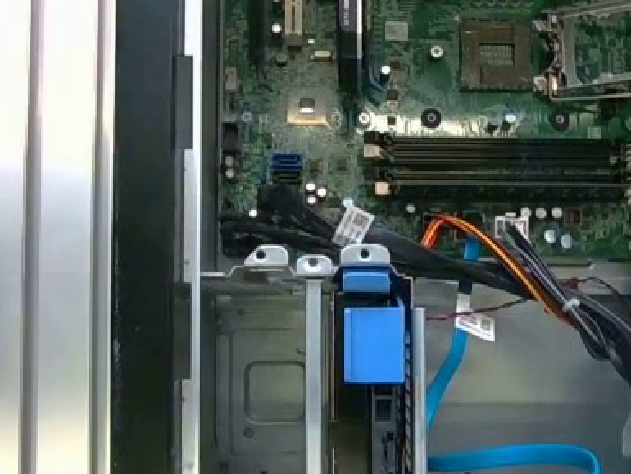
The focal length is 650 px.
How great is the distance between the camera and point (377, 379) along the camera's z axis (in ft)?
0.728

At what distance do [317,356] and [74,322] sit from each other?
213mm

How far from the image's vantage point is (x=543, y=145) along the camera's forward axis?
0.367 metres

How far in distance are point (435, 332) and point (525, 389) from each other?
0.067 meters

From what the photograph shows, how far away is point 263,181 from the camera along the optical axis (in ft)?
1.228

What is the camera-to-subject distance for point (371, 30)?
1.257 ft

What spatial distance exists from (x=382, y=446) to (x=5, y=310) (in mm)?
265

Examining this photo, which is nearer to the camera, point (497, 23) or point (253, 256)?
point (253, 256)

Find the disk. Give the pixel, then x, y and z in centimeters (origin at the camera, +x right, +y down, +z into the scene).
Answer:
(390,451), at (2.7, 7.6, 22.4)

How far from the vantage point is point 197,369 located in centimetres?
21.5

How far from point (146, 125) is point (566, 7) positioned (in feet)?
0.910

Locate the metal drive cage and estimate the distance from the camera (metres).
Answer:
[315,437], 0.223 metres

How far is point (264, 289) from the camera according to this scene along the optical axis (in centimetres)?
31.6

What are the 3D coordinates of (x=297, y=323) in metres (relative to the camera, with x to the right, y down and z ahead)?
(-0.010, 0.051, 0.379)

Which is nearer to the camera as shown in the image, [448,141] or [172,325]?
[172,325]

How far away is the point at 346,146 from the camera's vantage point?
376 mm

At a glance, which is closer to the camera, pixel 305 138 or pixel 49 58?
pixel 305 138

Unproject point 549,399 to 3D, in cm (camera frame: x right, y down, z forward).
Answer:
(14.0, 9.7, 37.0)

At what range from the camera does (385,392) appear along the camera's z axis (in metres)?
0.226
